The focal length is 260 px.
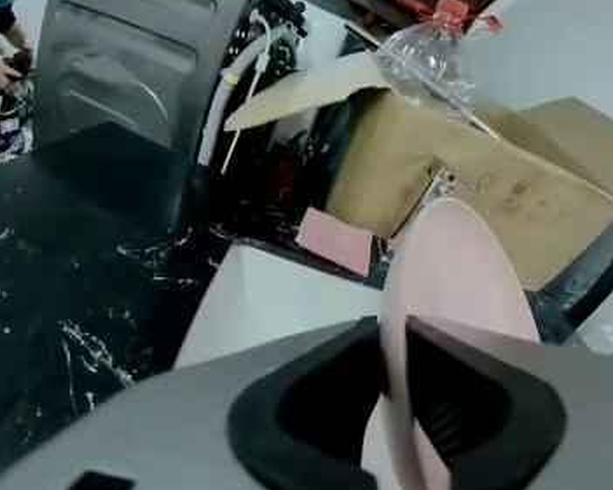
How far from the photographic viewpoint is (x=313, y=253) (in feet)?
1.15

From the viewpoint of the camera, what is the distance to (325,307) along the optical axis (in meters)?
0.30

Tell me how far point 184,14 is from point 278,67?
0.37 m

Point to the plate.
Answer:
(461, 258)

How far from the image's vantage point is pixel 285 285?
31.4 centimetres

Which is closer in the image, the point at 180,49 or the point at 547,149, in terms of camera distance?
the point at 180,49

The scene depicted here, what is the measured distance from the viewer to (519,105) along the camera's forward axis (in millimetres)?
822

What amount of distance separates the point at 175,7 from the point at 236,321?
1.680 feet

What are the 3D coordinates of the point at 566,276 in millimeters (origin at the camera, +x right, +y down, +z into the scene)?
(1017, 193, 759)

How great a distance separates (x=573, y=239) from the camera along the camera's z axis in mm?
366

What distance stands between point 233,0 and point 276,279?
0.45 m

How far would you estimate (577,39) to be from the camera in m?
0.49

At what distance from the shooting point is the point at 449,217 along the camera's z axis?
0.510 ft

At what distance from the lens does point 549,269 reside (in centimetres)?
43.8

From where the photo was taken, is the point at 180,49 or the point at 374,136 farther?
the point at 180,49

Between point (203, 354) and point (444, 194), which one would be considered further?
point (444, 194)

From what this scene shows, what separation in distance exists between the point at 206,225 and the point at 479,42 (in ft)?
6.97

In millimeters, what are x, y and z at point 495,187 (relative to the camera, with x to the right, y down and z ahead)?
(288, -80, 332)
